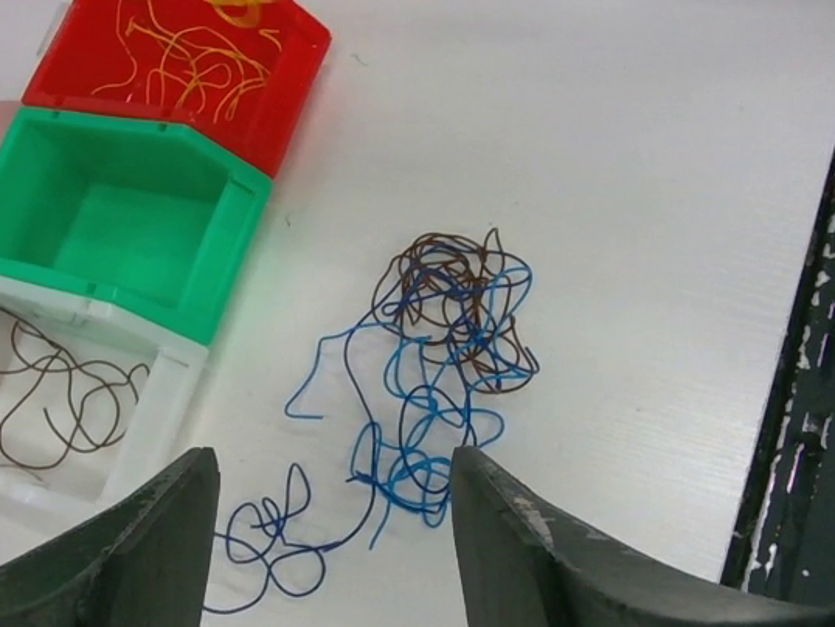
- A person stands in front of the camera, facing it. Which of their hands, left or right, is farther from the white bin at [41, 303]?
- left
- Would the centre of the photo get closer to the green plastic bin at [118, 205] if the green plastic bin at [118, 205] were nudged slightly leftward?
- no
